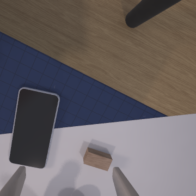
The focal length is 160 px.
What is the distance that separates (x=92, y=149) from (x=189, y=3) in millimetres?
1039

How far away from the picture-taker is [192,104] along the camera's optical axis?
110.4 centimetres

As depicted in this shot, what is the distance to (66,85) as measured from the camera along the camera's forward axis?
0.280 meters

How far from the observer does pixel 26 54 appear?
25.9 centimetres

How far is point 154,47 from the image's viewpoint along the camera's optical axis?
995 mm

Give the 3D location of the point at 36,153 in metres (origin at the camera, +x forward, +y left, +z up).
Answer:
(0.288, 0.113, -0.102)

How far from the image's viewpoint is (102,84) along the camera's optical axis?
29.0cm

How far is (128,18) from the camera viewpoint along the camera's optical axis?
0.884 meters

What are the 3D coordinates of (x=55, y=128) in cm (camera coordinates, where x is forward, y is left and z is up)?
(29.2, 7.8, -5.7)

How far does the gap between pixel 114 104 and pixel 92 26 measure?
0.745 m

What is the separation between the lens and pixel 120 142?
1.038 ft

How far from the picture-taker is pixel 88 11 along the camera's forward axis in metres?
0.898

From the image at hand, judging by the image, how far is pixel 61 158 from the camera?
0.306m

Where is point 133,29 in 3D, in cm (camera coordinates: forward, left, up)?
(95.5, -19.2, 38.5)
